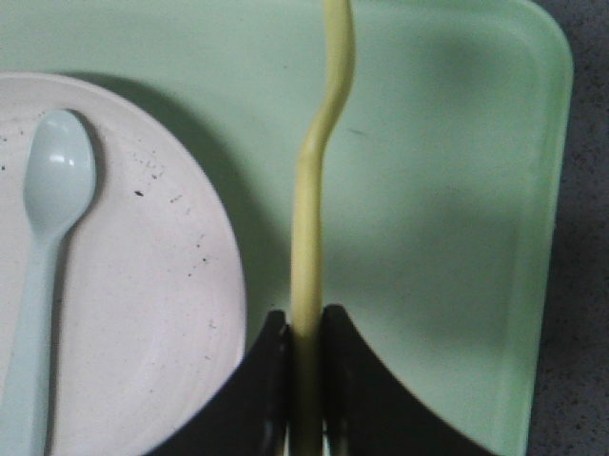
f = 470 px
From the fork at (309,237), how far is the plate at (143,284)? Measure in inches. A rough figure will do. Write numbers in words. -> Five inches
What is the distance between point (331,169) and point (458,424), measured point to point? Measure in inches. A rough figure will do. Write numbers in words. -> Five inches
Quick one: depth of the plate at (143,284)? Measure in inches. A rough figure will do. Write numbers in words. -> Eight inches
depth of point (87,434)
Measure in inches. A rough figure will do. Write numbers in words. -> Eight inches
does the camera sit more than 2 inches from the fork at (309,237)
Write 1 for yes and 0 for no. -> 1
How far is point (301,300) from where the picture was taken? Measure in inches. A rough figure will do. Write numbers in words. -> Four inches
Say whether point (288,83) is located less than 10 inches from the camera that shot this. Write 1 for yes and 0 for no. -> 1
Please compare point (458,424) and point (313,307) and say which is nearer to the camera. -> Point (313,307)
